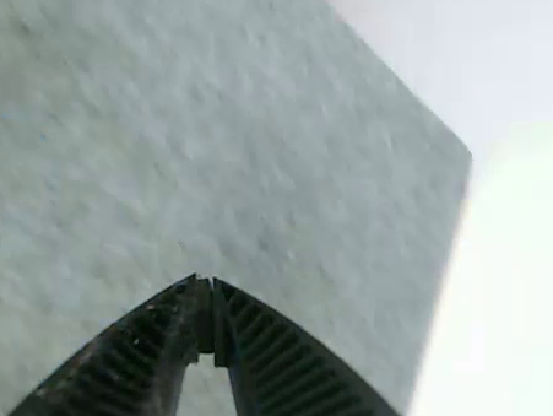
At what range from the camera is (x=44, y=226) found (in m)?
0.283

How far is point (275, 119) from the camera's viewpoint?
0.382 metres

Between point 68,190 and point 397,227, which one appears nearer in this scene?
point 68,190

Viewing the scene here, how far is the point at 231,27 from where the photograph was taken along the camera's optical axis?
35.9 cm

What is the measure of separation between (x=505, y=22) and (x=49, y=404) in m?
0.547

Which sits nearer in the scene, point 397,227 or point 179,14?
point 179,14

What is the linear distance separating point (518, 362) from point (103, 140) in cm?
32.5

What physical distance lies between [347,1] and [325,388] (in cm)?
68.1

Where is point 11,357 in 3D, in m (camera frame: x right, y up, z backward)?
(-0.130, -0.073, -0.269)

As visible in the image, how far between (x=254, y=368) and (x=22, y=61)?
234 millimetres

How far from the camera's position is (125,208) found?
311mm

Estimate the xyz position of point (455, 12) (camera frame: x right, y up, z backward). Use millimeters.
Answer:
(181, 197, -578)

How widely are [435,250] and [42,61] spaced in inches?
13.01

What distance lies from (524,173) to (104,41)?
0.341 metres

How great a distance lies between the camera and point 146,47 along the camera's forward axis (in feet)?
1.041

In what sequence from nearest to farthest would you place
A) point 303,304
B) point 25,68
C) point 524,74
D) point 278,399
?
1. point 278,399
2. point 25,68
3. point 303,304
4. point 524,74

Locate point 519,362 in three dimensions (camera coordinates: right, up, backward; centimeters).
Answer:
(17.4, -11.1, -41.0)

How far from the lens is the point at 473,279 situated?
0.458m

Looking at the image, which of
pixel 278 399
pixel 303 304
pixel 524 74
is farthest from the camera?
pixel 524 74

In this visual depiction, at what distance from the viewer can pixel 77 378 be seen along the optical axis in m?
0.095

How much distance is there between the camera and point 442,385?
0.437 meters

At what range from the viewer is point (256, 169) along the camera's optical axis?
0.371m

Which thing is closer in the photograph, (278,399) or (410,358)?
(278,399)
